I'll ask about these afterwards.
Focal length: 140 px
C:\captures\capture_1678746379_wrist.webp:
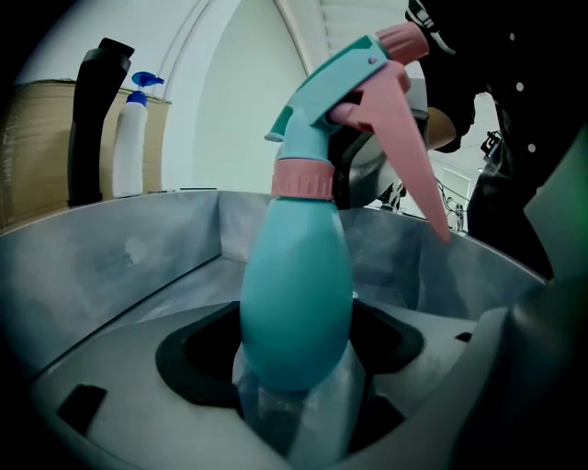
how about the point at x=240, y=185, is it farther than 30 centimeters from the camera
yes
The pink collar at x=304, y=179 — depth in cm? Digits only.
5.7
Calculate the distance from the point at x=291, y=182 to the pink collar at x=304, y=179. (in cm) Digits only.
0.6
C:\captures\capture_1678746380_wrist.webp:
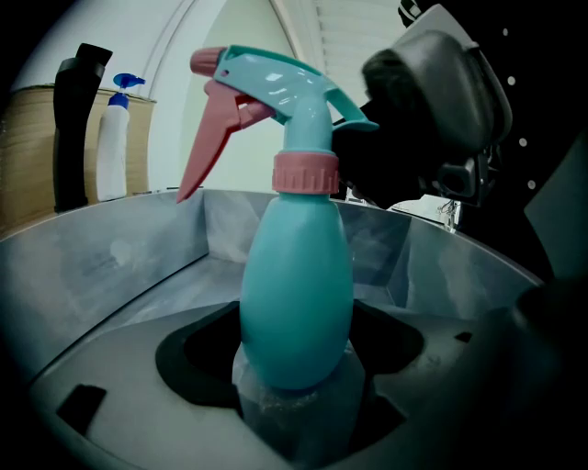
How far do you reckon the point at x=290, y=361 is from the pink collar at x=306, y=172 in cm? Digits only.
9.4
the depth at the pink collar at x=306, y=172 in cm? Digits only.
5.7
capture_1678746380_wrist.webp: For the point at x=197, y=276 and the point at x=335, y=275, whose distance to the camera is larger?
point at x=197, y=276
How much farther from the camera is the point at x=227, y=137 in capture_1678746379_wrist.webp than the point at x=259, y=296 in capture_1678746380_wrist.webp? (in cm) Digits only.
50.3
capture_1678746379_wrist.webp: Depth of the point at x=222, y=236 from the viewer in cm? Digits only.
25.6
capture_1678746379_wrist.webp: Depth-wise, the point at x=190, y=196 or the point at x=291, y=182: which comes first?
point at x=291, y=182
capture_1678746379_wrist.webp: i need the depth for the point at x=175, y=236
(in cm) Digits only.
16.1
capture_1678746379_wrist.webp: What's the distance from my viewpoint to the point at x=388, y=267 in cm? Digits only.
19.3
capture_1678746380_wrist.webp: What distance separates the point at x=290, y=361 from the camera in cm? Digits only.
5.7
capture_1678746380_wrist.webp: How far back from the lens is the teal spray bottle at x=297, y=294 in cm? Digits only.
5.6
